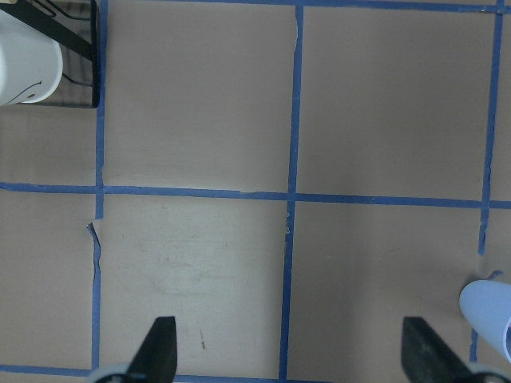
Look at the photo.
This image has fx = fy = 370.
TCP to the cup @ (30, 56), side/vertical/depth components?
=> To get to the cup @ (30, 56): 8.7 in to the left, 6.4 in up and 7.7 in forward.
